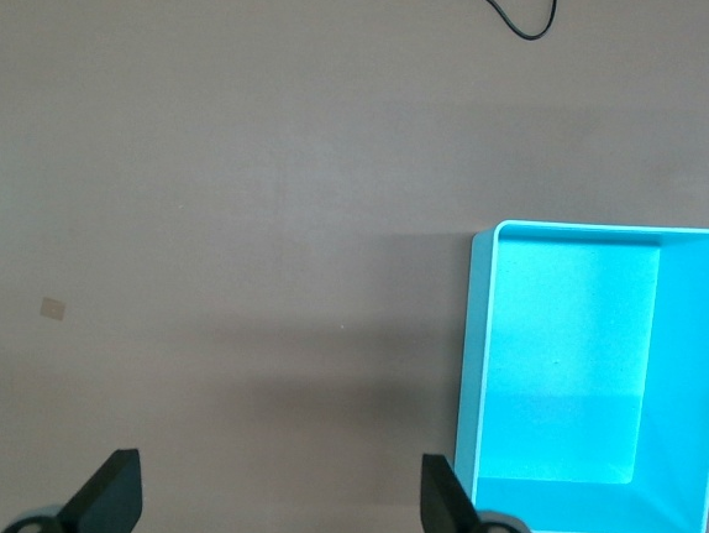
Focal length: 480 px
[request] Is the gap between the fingertips and the bin seen at (468, 364) smaller than 300 millimeters? Yes or no?
[reply] No
